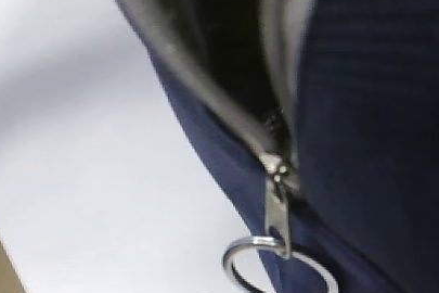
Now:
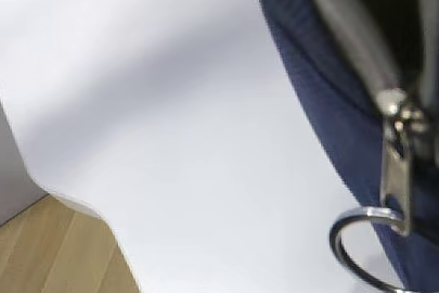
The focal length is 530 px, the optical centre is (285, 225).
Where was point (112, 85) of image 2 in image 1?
[2, 93]
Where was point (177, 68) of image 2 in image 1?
[71, 82]
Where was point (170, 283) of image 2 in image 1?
[62, 291]
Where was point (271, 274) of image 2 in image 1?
[161, 281]
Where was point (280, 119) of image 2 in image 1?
[172, 139]
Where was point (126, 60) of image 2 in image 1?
[17, 69]
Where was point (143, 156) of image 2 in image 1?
[35, 167]
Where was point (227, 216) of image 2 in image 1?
[120, 227]
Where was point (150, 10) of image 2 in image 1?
[43, 21]
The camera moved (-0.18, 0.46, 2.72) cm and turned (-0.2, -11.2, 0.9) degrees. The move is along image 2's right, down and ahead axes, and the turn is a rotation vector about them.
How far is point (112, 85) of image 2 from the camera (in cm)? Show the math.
In image 1: (2, 93)
Lens distortion: small
With the camera's turn undone = (2, 93) rotated by (0.2, 11.2, -0.9) degrees = (122, 105)
Parallax in y = 105 - 85 = 20 px
Pixels from centre = 105 - 225 = -120 px
Depth = (focal length × move down - pixels from centre × move ahead) / parallax = (530 × 0.46 - (-120) × 2.72) / 20 = (243.8 - (-326.4)) / 20 = 570.2 / 20 = 28.5 cm
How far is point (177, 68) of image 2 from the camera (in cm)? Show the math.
In image 1: (71, 82)
Lens distortion: small
With the camera's turn undone = (71, 82) rotated by (0.2, 11.2, -0.9) degrees = (182, 91)
Parallax in y = 91 - 68 = 23 px
Pixels from centre = 91 - 225 = -134 px
Depth = (focal length × move down - pixels from centre × move ahead) / parallax = (530 × 0.46 - (-134) × 2.72) / 23 = (243.8 - (-364.48)) / 23 = 608.28 / 23 = 26.4 cm
